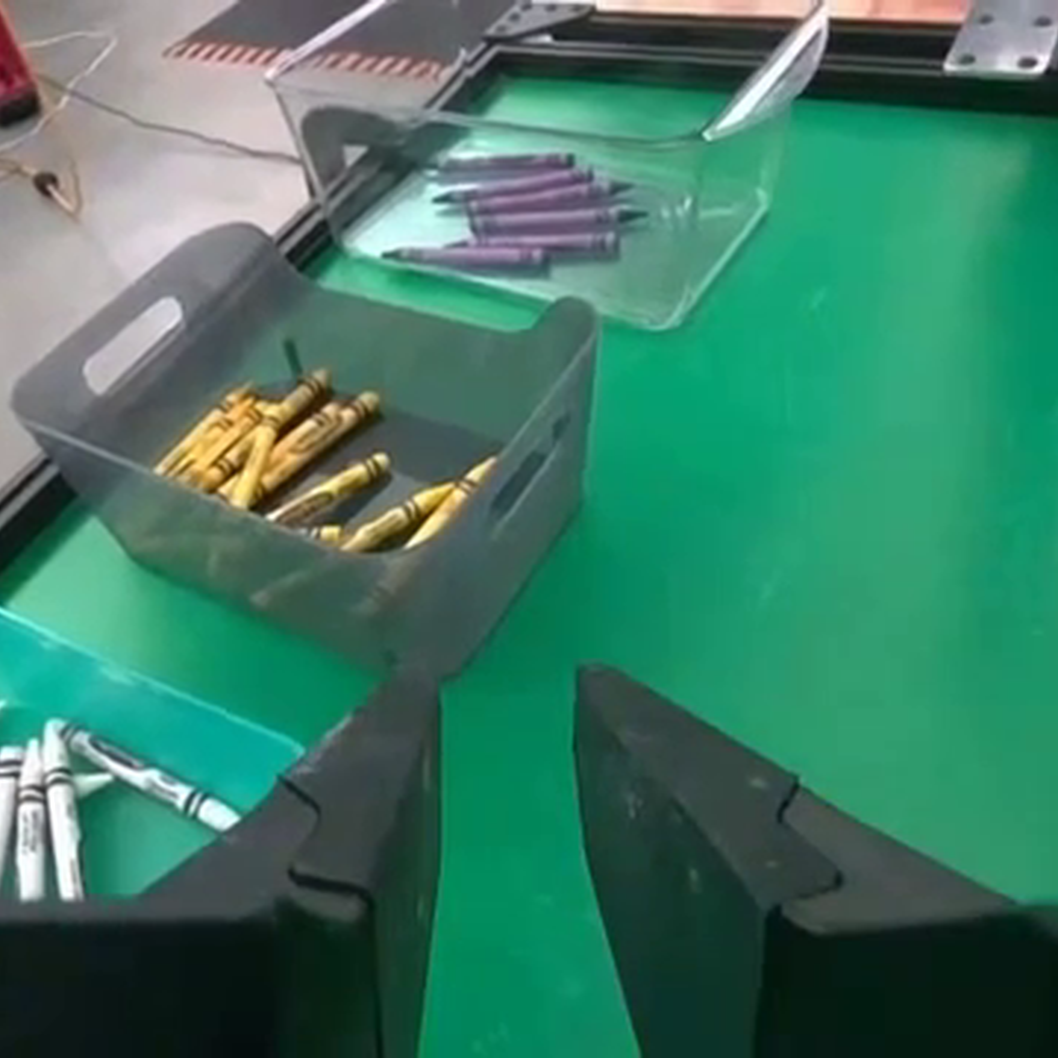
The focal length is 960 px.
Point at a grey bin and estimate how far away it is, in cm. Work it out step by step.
Location: (483, 386)
Endpoints: (22, 379), (575, 505)
Apparent size = √((575 − 22)² + (505 − 379)²) = 567 px
Physical size ≈ 22.0 cm
Depth = focal length × physical size / apparent size = 960 × 22.0 / 567 = 37.2 cm
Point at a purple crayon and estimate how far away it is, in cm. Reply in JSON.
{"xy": [601, 218], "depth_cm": 43.6}
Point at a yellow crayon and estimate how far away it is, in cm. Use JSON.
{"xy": [365, 471], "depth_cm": 40.2}
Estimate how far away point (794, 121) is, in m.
0.557
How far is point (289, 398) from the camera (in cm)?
44.0
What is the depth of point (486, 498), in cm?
29.5
